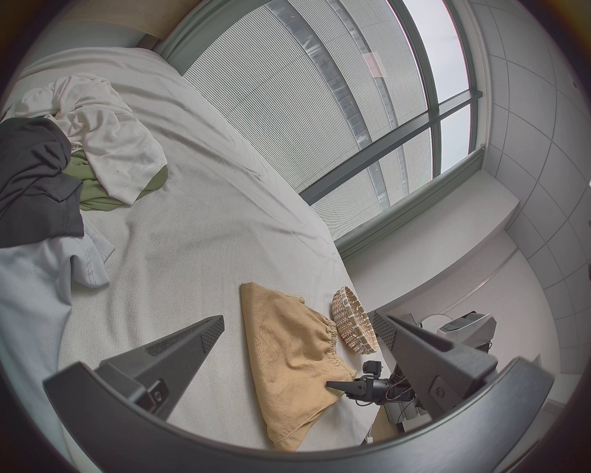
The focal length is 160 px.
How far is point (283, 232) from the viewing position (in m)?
0.56

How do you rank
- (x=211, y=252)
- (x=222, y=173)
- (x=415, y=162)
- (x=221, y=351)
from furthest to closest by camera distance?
(x=415, y=162)
(x=222, y=173)
(x=211, y=252)
(x=221, y=351)

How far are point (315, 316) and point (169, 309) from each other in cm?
31.3

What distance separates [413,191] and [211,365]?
228.6 cm

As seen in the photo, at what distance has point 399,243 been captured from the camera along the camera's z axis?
1.82 metres

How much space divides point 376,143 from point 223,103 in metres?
1.28

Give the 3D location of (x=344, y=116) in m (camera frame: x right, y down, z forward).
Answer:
(0.383, -0.932, 1.023)

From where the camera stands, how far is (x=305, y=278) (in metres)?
0.52

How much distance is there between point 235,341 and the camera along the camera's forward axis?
0.667 ft

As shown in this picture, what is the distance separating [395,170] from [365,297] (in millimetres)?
1503

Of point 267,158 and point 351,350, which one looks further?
point 267,158

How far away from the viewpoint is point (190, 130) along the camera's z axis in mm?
370

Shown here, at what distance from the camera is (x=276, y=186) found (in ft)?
2.78

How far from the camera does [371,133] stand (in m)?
1.17

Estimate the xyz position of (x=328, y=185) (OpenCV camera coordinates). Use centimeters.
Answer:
(29.6, -45.2, 135.6)

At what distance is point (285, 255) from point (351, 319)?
28.6cm

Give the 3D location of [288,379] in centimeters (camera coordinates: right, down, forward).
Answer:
(-1.0, 22.7, 20.0)

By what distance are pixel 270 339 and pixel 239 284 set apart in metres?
0.11

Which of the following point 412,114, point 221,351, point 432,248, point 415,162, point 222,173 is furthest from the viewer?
point 432,248

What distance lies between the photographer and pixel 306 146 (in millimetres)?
1155

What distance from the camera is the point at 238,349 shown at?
7.90 inches

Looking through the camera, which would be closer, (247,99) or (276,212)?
(276,212)

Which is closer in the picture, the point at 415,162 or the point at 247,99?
the point at 247,99
